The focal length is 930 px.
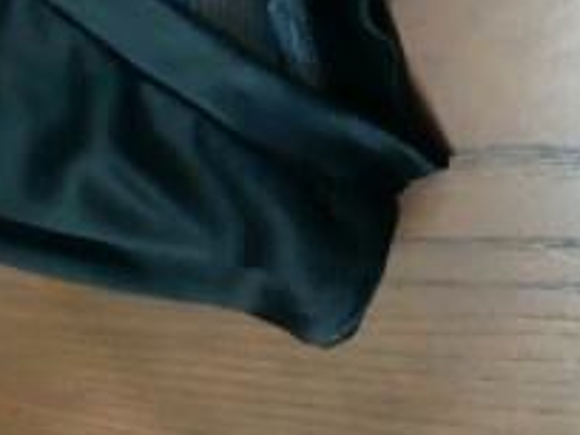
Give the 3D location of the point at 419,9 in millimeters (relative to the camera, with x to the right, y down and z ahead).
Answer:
(24, -38, 167)

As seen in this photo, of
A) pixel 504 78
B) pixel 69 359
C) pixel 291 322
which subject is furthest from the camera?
pixel 69 359

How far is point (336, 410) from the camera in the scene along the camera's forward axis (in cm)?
25.7

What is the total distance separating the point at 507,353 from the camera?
20.8 centimetres

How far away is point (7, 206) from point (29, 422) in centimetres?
21.4

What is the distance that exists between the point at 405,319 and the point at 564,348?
1.53 inches

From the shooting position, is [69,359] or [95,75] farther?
[69,359]

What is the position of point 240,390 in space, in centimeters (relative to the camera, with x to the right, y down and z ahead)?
(-1.5, 5.2, 27.8)

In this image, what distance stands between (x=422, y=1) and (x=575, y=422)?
105 mm

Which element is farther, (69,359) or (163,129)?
(69,359)

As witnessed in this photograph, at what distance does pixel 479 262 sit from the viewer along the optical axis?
19.6 centimetres

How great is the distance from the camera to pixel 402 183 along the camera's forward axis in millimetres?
190

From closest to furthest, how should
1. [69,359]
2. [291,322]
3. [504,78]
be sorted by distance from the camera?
[504,78]
[291,322]
[69,359]

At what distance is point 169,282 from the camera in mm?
203

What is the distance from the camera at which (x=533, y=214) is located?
0.593 ft

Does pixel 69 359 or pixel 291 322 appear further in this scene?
pixel 69 359

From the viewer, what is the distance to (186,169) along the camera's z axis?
6.89 inches

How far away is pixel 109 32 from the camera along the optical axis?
0.16 m

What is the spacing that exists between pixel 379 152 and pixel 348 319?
3.9 centimetres

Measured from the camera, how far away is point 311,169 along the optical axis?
0.18 m

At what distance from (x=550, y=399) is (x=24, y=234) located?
12.3 centimetres

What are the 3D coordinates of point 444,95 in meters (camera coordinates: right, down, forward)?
(0.030, -0.023, 0.175)

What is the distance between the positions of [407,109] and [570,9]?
4.0 centimetres
